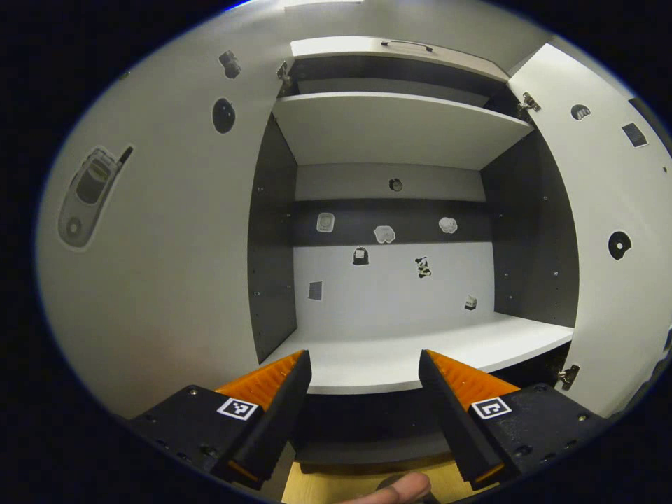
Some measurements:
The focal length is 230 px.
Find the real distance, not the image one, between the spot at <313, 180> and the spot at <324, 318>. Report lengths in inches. 14.4 in or so.
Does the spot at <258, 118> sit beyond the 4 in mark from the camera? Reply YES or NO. YES.
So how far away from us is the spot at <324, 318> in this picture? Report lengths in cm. It's 49.0 cm away.
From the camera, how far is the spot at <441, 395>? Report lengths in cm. 8.4 cm.
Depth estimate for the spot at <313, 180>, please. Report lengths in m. 0.510 m, roughly.
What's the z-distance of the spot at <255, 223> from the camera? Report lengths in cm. Somewhere near 28.8 cm.
